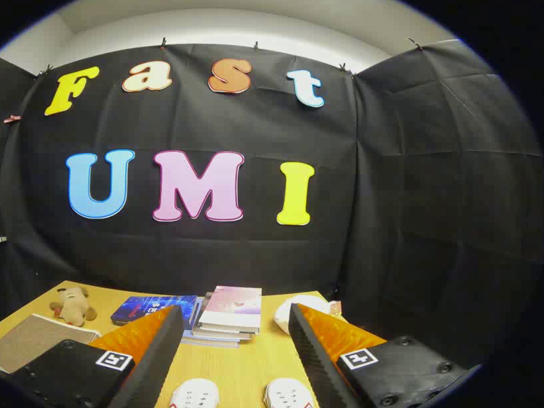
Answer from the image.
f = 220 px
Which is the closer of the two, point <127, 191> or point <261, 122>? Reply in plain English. The nearer one is point <127, 191>.
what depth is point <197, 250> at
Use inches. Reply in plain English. The camera is 32.5 inches from point <197, 250>.
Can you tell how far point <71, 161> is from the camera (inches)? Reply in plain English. Around 25.1 inches.
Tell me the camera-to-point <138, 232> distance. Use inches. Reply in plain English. It's about 29.6 inches away.
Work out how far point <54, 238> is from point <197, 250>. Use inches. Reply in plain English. I'd say 29.5 inches.
